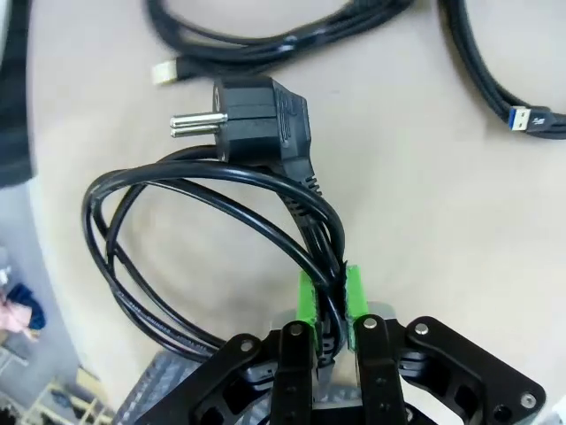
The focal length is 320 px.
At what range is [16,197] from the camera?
55.50 inches

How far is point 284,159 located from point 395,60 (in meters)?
0.09

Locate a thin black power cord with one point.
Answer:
[253,219]

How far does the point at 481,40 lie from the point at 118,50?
21.2 cm

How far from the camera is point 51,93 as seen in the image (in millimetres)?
174

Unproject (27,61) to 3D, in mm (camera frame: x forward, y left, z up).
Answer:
(164, 195, 119)

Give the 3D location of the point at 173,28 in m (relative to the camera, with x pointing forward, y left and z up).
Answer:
(0.141, 0.058, 0.099)

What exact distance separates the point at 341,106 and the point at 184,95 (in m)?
0.09

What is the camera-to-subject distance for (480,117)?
15.3 cm

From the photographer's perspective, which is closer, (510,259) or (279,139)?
(279,139)

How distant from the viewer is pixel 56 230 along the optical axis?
224 millimetres

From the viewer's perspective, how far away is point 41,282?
1.67 m

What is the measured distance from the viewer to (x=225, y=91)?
0.346ft

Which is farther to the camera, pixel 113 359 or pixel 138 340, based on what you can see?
pixel 113 359

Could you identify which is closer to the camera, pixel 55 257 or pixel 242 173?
pixel 242 173

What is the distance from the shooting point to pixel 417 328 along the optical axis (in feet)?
0.33

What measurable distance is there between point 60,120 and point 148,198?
9.1 cm

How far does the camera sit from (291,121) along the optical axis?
0.392 feet
